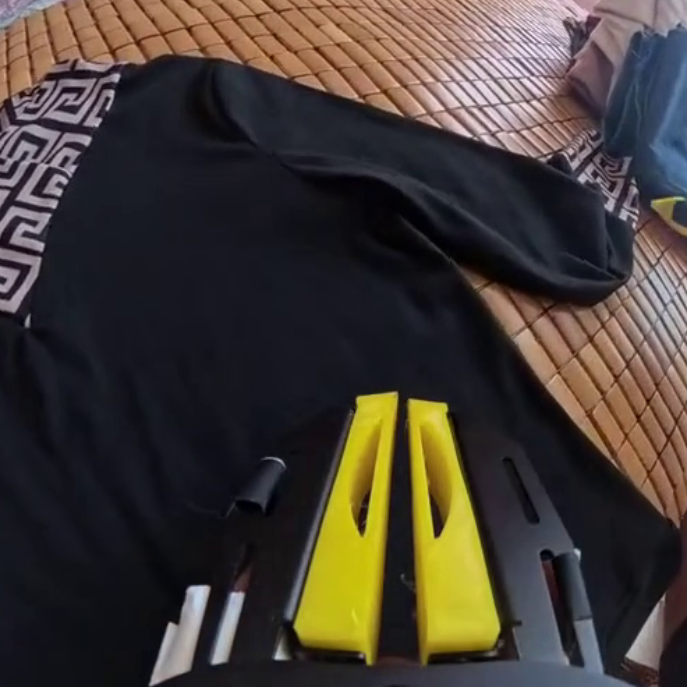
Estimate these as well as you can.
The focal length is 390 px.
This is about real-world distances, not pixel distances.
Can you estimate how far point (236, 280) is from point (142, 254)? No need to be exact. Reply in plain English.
approx 57 millimetres
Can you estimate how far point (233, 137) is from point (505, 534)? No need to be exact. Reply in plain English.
approx 278 millimetres
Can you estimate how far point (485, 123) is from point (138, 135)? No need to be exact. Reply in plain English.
approx 299 millimetres
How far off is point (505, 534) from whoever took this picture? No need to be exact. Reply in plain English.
I'd say 68 millimetres.
